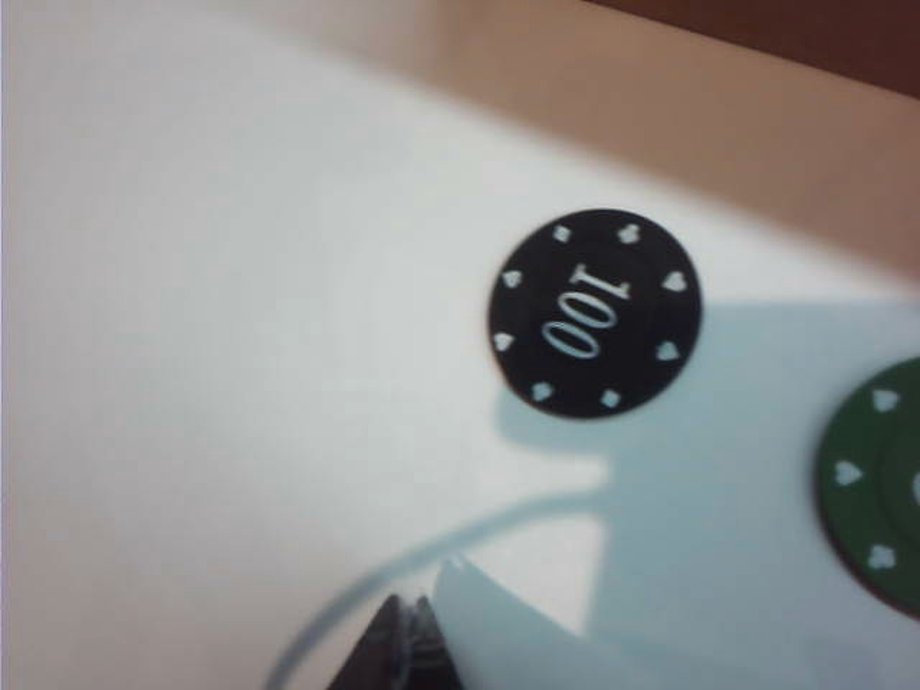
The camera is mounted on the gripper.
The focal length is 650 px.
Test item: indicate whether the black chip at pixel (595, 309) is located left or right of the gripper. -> right
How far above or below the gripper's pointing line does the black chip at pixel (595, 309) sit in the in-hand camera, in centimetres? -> 2.5 up
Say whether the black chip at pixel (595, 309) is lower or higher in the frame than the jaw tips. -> higher
